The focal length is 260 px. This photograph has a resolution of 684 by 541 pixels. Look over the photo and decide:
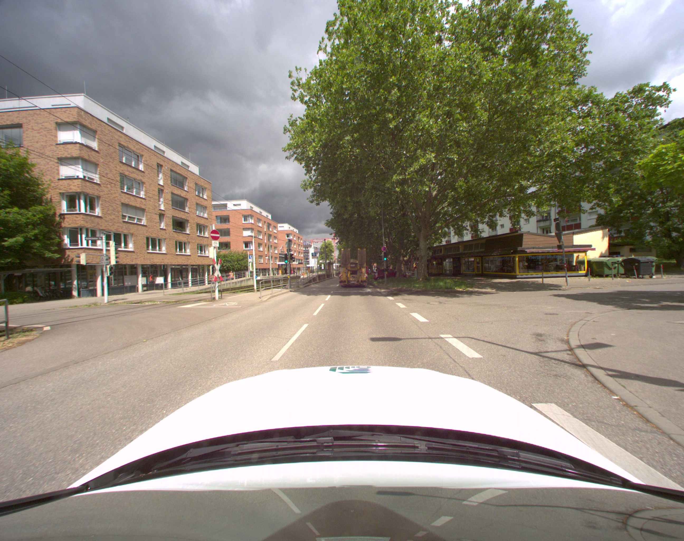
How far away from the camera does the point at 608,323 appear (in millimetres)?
6138

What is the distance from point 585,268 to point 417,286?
46.8ft

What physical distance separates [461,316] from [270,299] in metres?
9.78

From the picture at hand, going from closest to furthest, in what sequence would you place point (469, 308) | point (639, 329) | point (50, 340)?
point (639, 329), point (50, 340), point (469, 308)

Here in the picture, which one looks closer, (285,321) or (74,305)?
(285,321)

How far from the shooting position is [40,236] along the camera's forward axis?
60.6 ft

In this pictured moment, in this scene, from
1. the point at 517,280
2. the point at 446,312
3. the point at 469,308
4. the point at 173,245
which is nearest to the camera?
the point at 446,312

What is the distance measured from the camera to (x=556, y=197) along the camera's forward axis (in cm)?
1382

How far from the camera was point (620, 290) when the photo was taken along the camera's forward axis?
12516 millimetres

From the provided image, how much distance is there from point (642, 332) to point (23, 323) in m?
17.5

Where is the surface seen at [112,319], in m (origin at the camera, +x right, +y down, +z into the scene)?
(-7.89, 1.69, 8.61)

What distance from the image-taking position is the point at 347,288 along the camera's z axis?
2188 cm

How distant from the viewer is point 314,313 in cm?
917

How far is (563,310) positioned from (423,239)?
44.8 feet

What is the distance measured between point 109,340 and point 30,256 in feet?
65.9

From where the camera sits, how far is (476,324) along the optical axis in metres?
6.78

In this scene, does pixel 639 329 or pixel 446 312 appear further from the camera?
pixel 446 312

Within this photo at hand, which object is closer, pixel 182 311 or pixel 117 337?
pixel 117 337

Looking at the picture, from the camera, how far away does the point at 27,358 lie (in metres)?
4.70

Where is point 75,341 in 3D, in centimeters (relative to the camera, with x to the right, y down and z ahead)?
(-620, 163, 585)

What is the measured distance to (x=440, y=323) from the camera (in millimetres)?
7022

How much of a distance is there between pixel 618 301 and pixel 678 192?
419 centimetres

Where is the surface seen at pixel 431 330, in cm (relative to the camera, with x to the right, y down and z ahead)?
(211, 149, 634)
